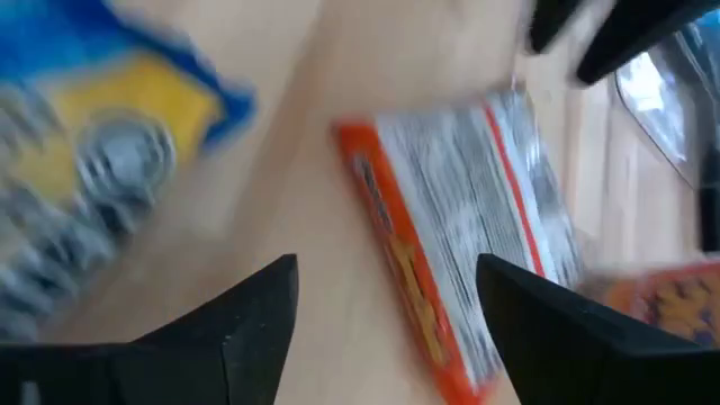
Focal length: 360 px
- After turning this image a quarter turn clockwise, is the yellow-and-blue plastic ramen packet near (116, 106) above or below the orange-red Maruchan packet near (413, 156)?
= above
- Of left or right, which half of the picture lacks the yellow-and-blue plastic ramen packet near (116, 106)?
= right
